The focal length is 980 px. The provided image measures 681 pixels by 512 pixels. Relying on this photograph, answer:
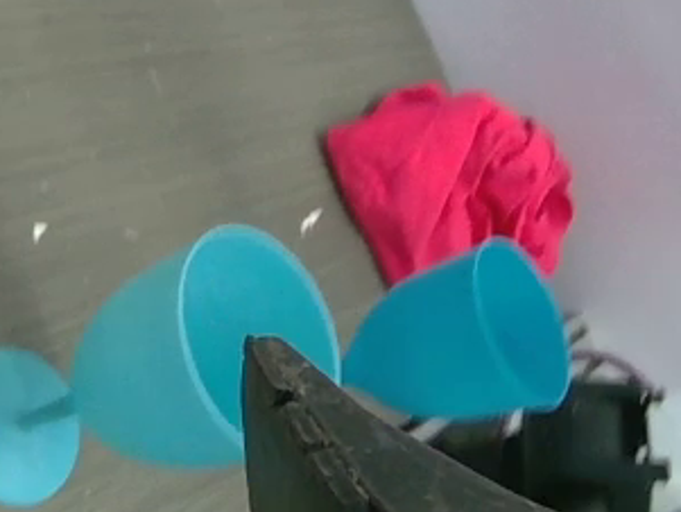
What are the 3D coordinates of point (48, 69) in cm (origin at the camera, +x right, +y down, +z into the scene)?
(-16.6, -10.7, 53.8)

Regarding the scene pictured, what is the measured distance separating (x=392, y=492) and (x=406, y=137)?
2.171ft

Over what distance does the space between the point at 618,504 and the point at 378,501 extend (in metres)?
0.54

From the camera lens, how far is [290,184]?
26.97 inches

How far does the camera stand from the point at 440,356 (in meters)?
0.50

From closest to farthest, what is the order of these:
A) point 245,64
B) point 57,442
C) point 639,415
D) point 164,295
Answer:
point 164,295
point 57,442
point 639,415
point 245,64

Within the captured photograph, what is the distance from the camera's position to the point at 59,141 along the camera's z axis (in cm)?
52.9

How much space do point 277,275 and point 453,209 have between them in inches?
15.01

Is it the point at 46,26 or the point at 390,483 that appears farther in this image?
the point at 46,26

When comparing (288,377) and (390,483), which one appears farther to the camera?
(288,377)

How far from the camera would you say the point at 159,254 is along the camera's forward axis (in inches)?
22.14

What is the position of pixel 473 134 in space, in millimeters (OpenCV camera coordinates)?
(94, -91, 764)

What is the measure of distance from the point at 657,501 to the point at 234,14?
40.6cm

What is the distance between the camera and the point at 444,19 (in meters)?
0.93

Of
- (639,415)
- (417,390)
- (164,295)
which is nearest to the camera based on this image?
(164,295)

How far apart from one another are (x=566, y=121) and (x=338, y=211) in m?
0.28

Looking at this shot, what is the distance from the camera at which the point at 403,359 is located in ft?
1.68

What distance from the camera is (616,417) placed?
0.60 m

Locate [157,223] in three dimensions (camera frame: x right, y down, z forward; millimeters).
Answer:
(-108, -19, 570)

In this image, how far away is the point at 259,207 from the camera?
650mm

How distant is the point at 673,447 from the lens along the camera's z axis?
59.6 cm

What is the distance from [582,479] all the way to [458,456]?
102mm

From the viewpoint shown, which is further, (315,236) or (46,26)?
(315,236)
